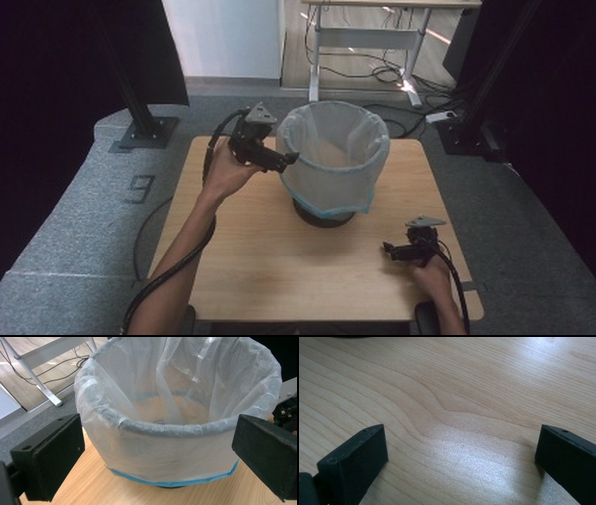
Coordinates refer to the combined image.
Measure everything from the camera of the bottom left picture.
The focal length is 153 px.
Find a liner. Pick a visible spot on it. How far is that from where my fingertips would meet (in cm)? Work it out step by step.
Where the fingertips would meet: pixel (162, 423), depth ≈ 11.2 cm
Liner: pixel (164, 453), depth ≈ 15.1 cm
Forward = object depth − fingertip depth = 15.1 − 11.2 = 3.9 cm
Right of the fingertips ≈ 0.6 cm
Down from the fingertips ≈ 2.9 cm
Distance = √(forward² + right² + down²) = √(3.9² + 0.6² + 2.9²) = 4.9 cm
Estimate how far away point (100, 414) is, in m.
0.143
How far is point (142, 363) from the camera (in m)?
0.291
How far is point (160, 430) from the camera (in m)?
0.128
